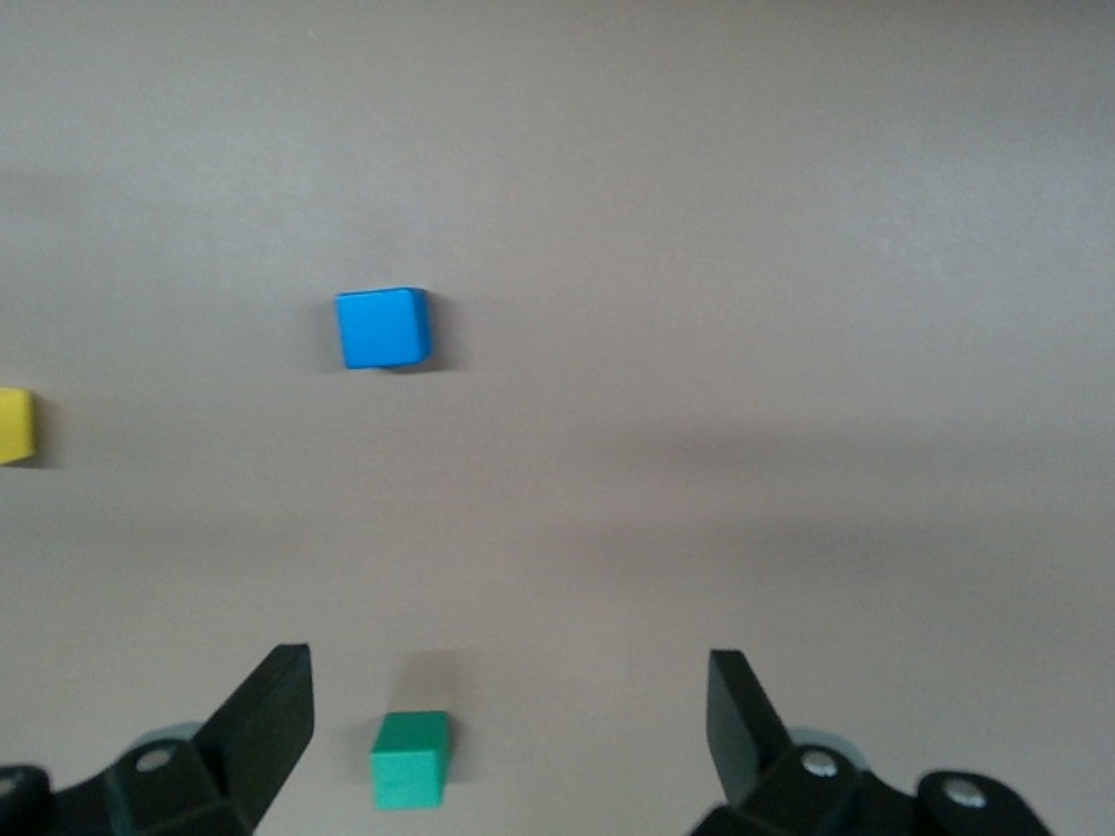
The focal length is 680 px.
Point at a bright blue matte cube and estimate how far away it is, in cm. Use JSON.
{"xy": [385, 323], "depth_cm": 43.5}
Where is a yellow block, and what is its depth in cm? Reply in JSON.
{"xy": [18, 404], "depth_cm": 47.6}
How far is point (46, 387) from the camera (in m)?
0.49
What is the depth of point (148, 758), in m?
0.10
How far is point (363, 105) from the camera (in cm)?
45.6
